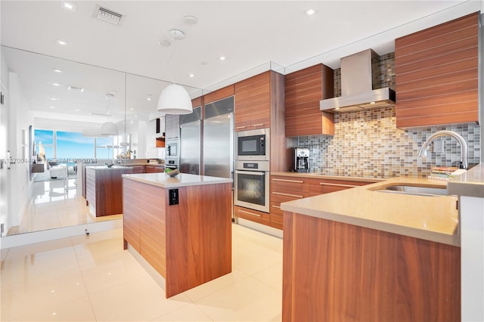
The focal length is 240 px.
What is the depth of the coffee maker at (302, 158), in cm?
365.0
